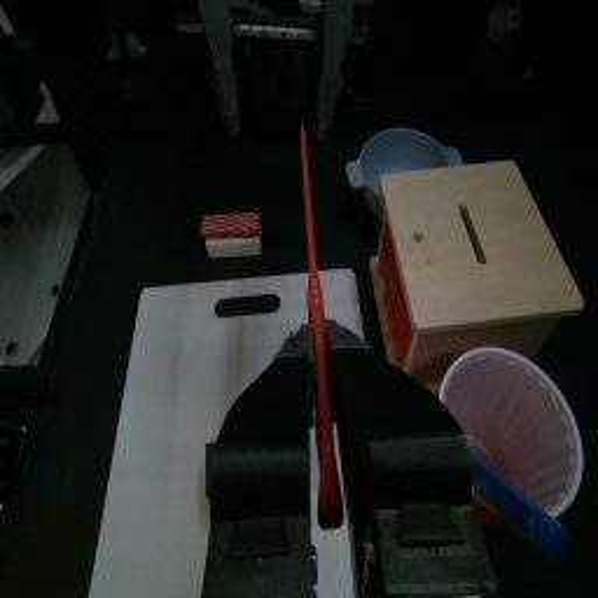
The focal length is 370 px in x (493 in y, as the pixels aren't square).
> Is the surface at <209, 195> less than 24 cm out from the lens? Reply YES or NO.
NO
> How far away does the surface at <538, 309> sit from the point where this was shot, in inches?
approx. 12.6 in
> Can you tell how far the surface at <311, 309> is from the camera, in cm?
approx. 14.0 cm
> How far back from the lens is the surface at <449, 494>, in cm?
approx. 7.2 cm
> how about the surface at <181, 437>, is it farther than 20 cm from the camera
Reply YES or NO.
YES
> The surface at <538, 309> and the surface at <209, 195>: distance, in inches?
approx. 17.2 in
